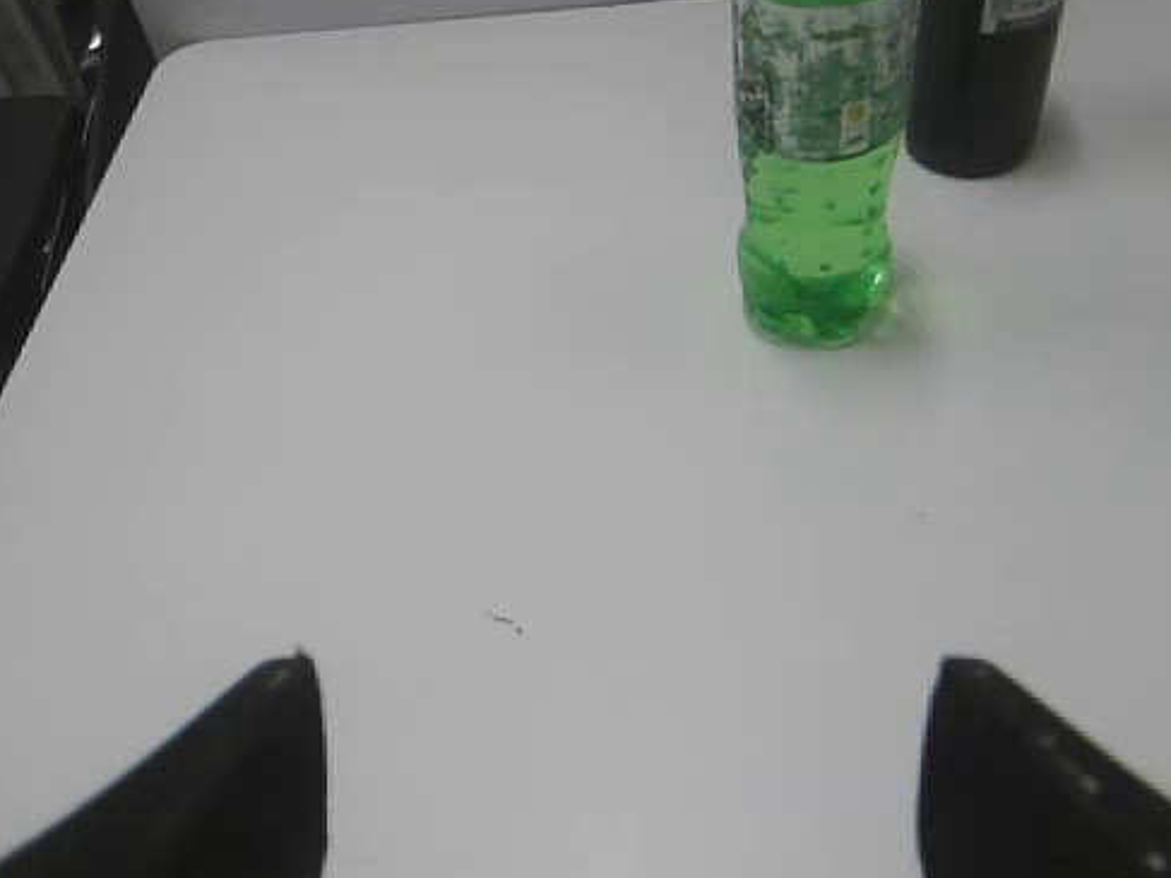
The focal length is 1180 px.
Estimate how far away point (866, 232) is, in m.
0.434
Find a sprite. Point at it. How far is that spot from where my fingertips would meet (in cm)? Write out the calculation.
Where the fingertips would meet: at (617, 750), depth ~ 12.0 cm
Sprite: at (828, 119), depth ~ 38.5 cm
Ahead = object depth - fingertip depth = 38.5 - 12.0 = 26.5 cm
Right of the fingertips ~ 7.3 cm
Down from the fingertips ~ -13.4 cm
Distance = sqrt(ahead**2 + right**2 + down**2) = sqrt(26.5**2 + 7.3**2 + (-13.4)**2) = 30.6 cm
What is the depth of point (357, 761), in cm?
37.7
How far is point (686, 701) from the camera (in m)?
0.383
